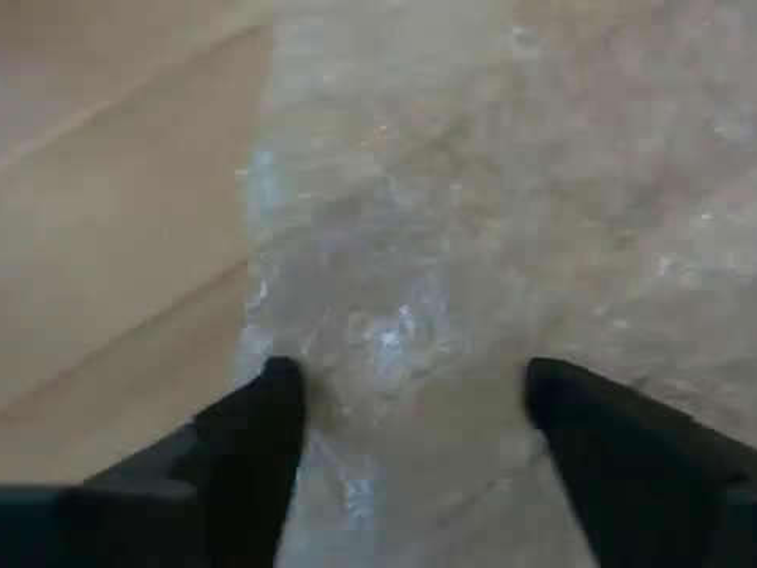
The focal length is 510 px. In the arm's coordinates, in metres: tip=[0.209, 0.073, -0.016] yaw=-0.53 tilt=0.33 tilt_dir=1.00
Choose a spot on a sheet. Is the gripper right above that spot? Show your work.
Sheet: at (406, 284)
Spot straight below the gripper: (425, 378)
Gap right in the picture ≈ -0.005 m
Gap up in the picture ≈ 0.020 m
Picture right, in the arm's axes = (cos(yaw), sin(yaw)) = (cos(-0.53), sin(-0.53)) = (0.863, -0.506)
Picture up, in the arm's axes = (-sin(yaw), cos(yaw)) = (0.506, 0.863)
Move = gap right × picture right + gap up × picture up = -0.005 × (0.863, -0.506) + 0.020 × (0.506, 0.863) = (0.006, 0.020) m
New position = tip + move = (0.209, 0.073) + (0.006, 0.020) = (0.215, 0.093) m
Length of the move = √(0.006² + 0.020²) = 0.021 m
Lined up (within 0.02 m)? 0.021 ≥ 0.02, so no
